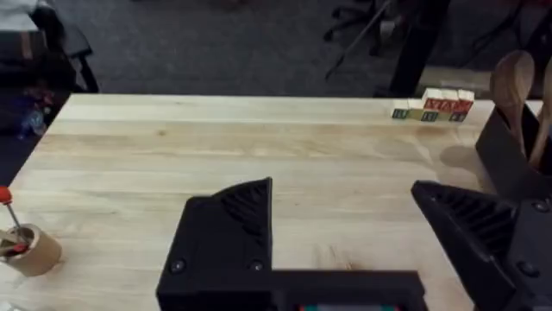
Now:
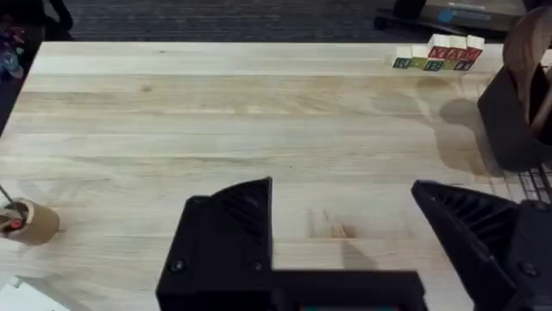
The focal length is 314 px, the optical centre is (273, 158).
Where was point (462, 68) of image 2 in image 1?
[457, 119]
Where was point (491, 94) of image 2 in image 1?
[486, 133]
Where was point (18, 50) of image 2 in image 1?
[46, 110]
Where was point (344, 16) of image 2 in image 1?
[345, 92]
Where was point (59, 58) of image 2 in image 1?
[83, 107]
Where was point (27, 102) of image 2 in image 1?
[49, 143]
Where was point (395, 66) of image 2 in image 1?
[394, 116]
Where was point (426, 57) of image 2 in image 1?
[422, 108]
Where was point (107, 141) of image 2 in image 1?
[119, 177]
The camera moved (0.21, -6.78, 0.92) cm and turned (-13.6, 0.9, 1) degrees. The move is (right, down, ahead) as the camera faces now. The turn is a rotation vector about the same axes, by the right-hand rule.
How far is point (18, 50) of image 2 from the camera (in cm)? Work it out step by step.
Match in image 1: (46, 110)
Lens distortion: small
Without the rotation = (46, 110) rotated by (13.6, -0.9, -1) degrees = (21, 33)
Shift in y = 33 - 50 = -17 px
Pixels from centre = 33 - 158 = -125 px
Depth = (focal length * move down - pixels from centre * move ahead) / shift = (314 * (-6.78) - (-125) * 0.92) / (-17) = (-2128.92 - (-115)) / (-17) = -2013.92 / (-17) = 118.5 cm
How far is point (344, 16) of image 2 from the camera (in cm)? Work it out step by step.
Match in image 1: (345, 92)
Lens distortion: small
Without the rotation = (345, 92) rotated by (13.6, -0.9, -1) degrees = (344, 7)
Shift in y = 7 - 16 = -9 px, too small to triangulate
Depth by eye: about 201.4 cm
